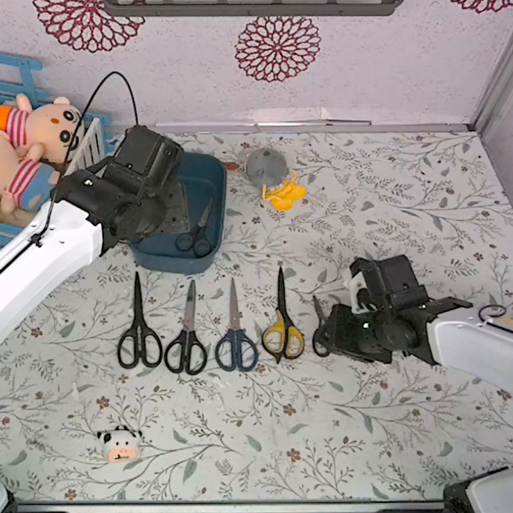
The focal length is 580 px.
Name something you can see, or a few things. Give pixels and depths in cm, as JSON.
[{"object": "yellow black scissors", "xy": [281, 338], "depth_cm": 93.6}, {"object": "small black handled scissors", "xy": [201, 246], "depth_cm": 104.8}, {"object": "black handled steel scissors", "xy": [187, 351], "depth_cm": 92.5}, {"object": "all black scissors", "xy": [139, 343], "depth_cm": 93.0}, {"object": "blue handled scissors", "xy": [237, 348], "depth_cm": 92.7}, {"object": "plush doll orange shirt", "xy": [48, 132], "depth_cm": 105.5}]
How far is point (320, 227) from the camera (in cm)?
107.8
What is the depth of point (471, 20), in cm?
111.0
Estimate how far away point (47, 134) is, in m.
1.06
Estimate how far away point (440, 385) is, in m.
0.89
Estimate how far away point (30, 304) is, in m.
0.53
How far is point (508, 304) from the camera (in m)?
0.98
